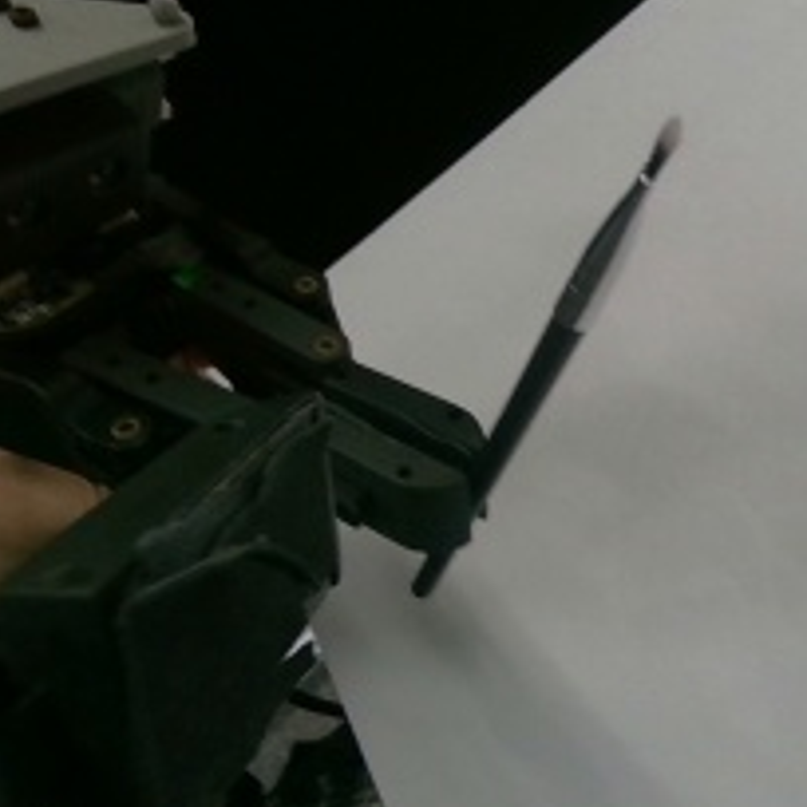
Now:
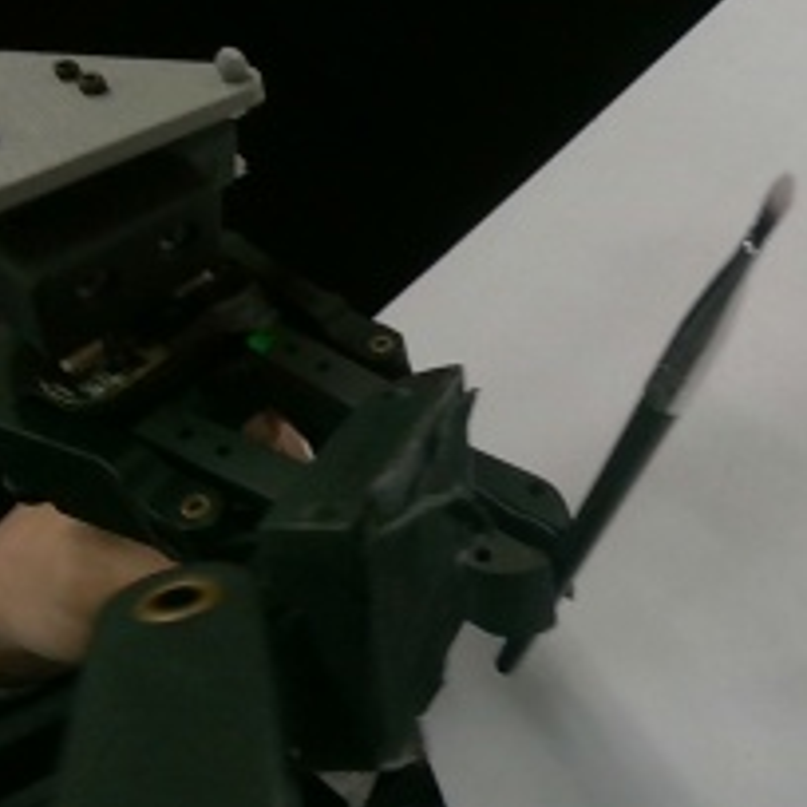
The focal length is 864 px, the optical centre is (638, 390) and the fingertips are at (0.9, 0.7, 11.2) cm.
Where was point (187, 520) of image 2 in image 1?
[118, 440]
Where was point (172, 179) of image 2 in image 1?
[103, 116]
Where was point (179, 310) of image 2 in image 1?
[104, 246]
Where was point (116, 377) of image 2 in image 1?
[42, 307]
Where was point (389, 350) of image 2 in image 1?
[314, 290]
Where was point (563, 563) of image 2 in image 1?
[477, 483]
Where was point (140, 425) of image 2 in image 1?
[66, 352]
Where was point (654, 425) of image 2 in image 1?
[561, 343]
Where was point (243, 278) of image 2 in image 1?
[167, 219]
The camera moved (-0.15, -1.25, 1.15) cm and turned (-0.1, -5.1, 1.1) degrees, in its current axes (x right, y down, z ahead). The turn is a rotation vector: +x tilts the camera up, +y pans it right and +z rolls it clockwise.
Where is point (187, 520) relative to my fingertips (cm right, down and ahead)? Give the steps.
In image 1: (118, 440)
Lens distortion: small
Corrected for the turn = (118, 440) rotated by (0.1, 5.1, -1.1) degrees = (219, 445)
Parallax in y = 445 − 520 = -75 px
Pixels from centre = 445 − 390 = 55 px
Depth = (focal length × move down − pixels from centre × move ahead) ÷ parallax = (864 × (-1.25) − 55 × 1.15) ÷ (-75) = (-1080 − 63.25) ÷ (-75) = -1143.25 ÷ (-75) = 15.2 cm
Right of the camera = (x − centre x) × depth ÷ focal length = (187 − 638) × 15.2 ÷ 864 = -7.9 cm
Down from the camera = (y − centre y) × depth ÷ focal length = (520 − 390) × 15.2 ÷ 864 = 2.3 cm
From the fingertips = (right, down, depth) − fingertips = (-7.9, 2.3, 15.2) − (0.9, 0.7, 11.2) = (-8.8, 1.6, 4.0) cm
Would closing now pinch that exact spot? no
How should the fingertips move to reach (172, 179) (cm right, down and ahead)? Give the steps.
In image 1: (103, 116)
Lens distortion: small
Corrected for the turn = (103, 116) rotated by (0.1, 5.1, -1.1) degrees = (199, 137)
Parallax in y = 137 − 179 = -42 px
Pixels from centre = 137 − 390 = -253 px
Depth = (focal length × move down − pixels from centre × move ahead) ÷ parallax = (864 × (-1.25) − (-253) × 1.15) ÷ (-42) = (-1080 − (-290.95)) ÷ (-42) = -789.05 ÷ (-42) = 18.8 cm
Right of the camera ≈ -10.3 cm
Down from the camera ≈ -4.6 cm
From the fingertips = (right, down, depth) − fingertips = (-10.3, -4.6, 18.8) − (0.9, 0.7, 11.2) = (-11.2, -5.3, 7.6) cm
Would closing now pinch that exact spot? no
